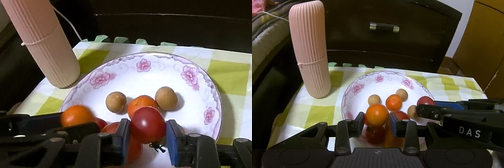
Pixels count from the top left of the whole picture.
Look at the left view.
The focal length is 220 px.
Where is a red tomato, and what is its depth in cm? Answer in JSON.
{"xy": [147, 125], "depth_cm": 14.1}
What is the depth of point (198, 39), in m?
0.424
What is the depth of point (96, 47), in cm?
37.6
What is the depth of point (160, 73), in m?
0.276
